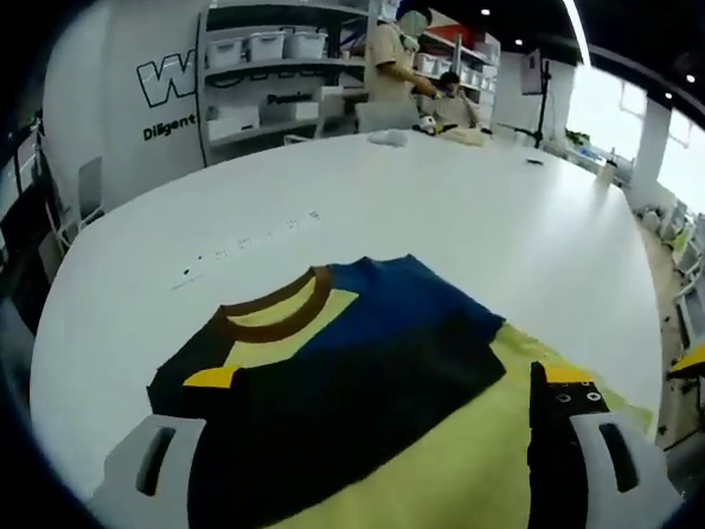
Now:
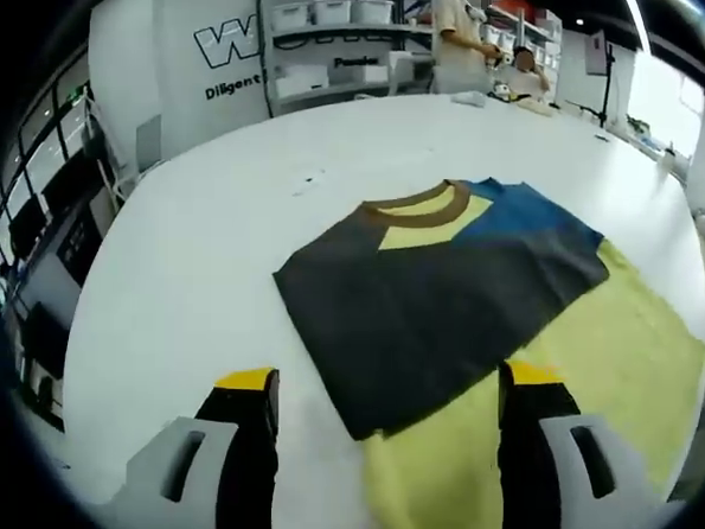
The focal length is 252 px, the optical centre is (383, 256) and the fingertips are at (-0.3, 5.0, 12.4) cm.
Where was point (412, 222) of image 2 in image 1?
[258, 334]
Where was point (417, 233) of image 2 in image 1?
[260, 349]
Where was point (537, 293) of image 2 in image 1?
[381, 425]
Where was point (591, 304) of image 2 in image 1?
[467, 418]
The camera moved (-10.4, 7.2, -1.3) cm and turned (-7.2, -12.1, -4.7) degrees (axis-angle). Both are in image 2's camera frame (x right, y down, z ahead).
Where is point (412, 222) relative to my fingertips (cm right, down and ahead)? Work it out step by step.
Same point in image 1: (258, 334)
Lens distortion: too large to triangulate
Depth by eye ≈ 25.0 cm
Right of the camera = (x - centre x) · depth / focal length = (412 - 383) · 25.0 / 252 = 2.9 cm
Down from the camera = (y - centre y) · depth / focal length = (222 - 256) · 25.0 / 252 = -3.4 cm
Offset = (right, down, depth) - fingertips = (2.9, -3.4, 25.0) - (-0.3, 5.0, 12.4) = (3.2, -8.4, 12.6) cm
Between the fingers? no
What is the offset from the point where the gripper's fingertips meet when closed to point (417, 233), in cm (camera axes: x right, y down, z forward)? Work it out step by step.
Same point in image 1: (260, 349)
Lens distortion: too large to triangulate
Depth by eye ≈ 23.8 cm
Right of the camera = (x - centre x) · depth / focal length = (417 - 383) · 23.8 / 252 = 3.2 cm
Down from the camera = (y - centre y) · depth / focal length = (233 - 256) · 23.8 / 252 = -2.2 cm
Offset = (right, down, depth) - fingertips = (3.2, -2.2, 23.8) - (-0.3, 5.0, 12.4) = (3.5, -7.2, 11.4) cm
Between the fingers? no
